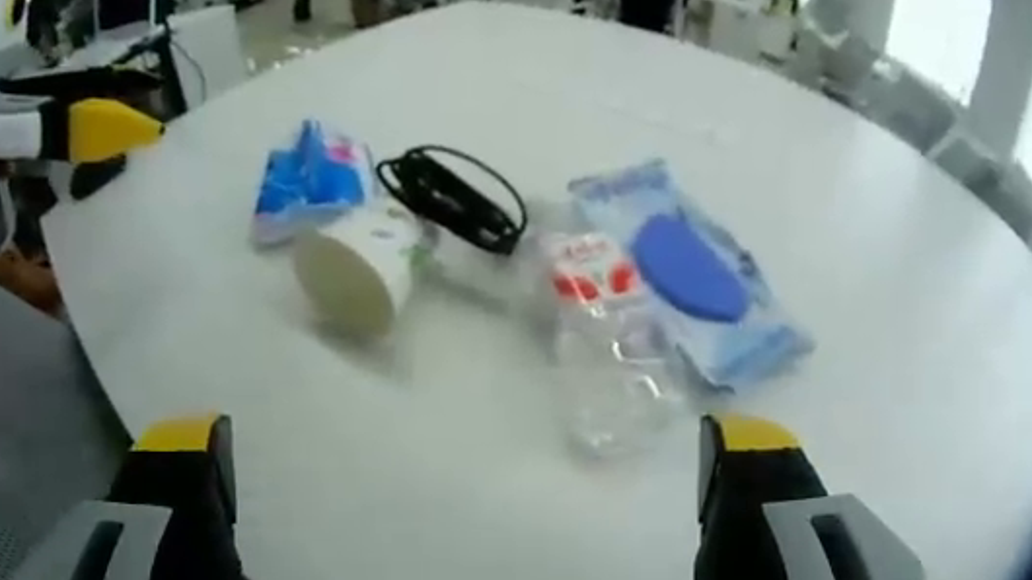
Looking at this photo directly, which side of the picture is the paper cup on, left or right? left
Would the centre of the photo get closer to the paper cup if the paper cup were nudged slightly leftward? no
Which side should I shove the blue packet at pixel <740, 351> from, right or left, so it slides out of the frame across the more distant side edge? right
